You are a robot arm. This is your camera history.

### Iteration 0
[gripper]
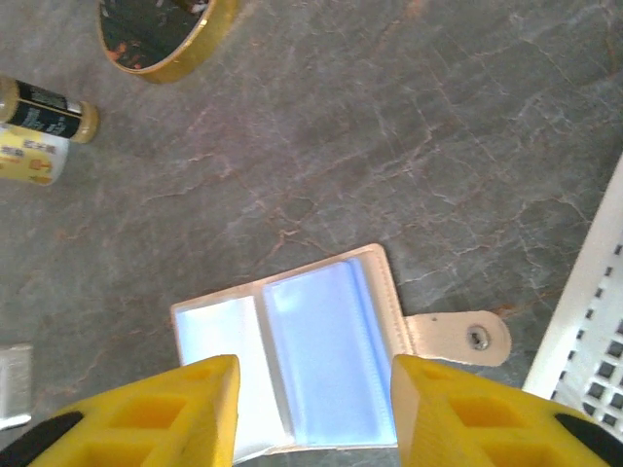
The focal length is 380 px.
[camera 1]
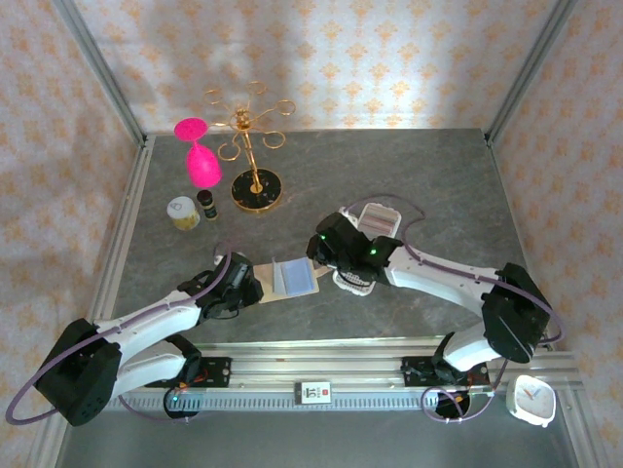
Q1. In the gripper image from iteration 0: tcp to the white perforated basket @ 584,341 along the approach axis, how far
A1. 0.054 m


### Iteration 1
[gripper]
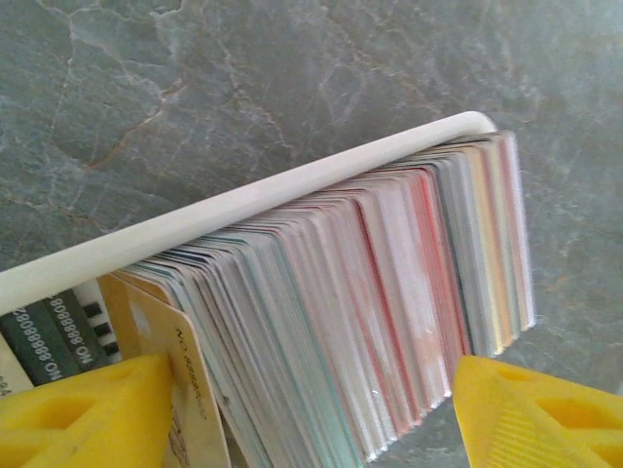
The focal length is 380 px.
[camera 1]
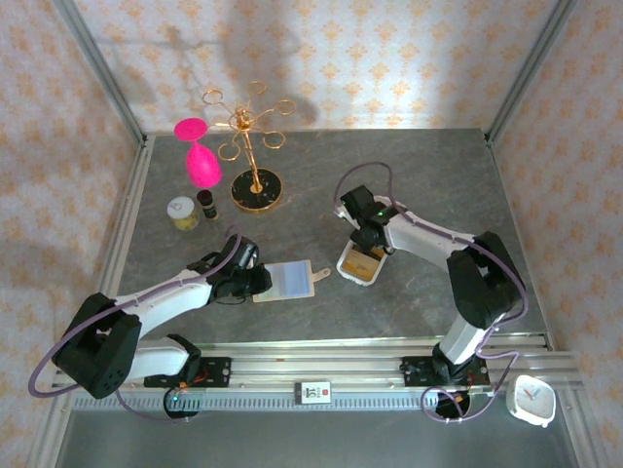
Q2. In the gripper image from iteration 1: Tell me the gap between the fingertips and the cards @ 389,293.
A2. 0.028 m

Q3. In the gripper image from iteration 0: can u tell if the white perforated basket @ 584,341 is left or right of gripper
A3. right

